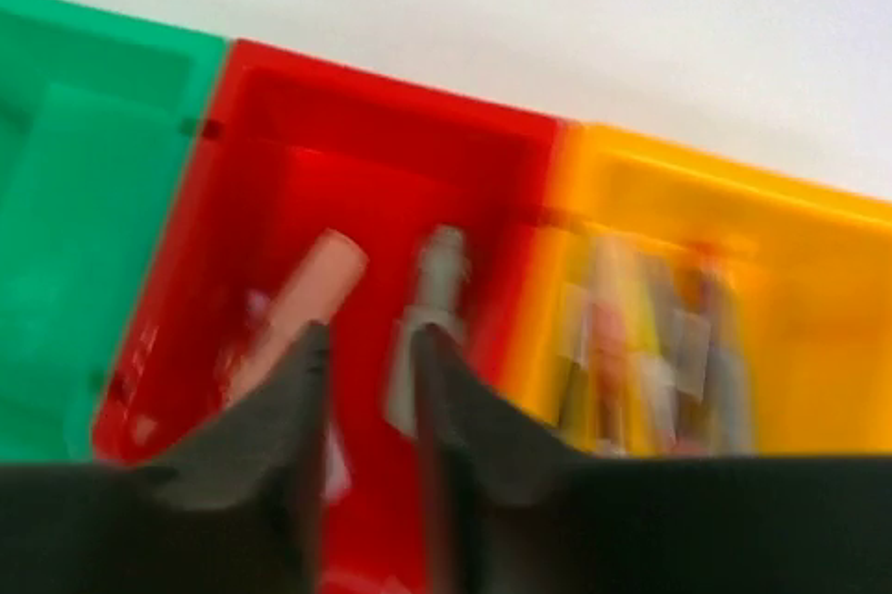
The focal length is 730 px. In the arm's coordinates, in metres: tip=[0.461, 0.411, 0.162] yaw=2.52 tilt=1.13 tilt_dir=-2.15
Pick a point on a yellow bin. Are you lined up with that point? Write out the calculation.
Yellow bin: pixel (844, 324)
Going straight down, the gripper lands at: (412, 390)
Offset right in the image ≈ 0.149 m
Offset up in the image ≈ 0.017 m
Image right, in the arm's axes = (cos(yaw), sin(yaw)) = (cos(2.52), sin(2.52)) = (-0.813, 0.582)
Image up, in the arm's axes = (-sin(yaw), cos(yaw)) = (-0.582, -0.813)
Move = offset right × image right + offset up × image up = 0.149 × (-0.813, 0.582) + 0.017 × (-0.582, -0.813) = (-0.131, 0.073) m
New position = tip + move = (0.461, 0.411) + (-0.131, 0.073) = (0.330, 0.484) m
Length of the move = √((-0.131)² + 0.073²) = 0.150 m
Lined up (within 0.02 m)? 0.150 ≥ 0.02, so no
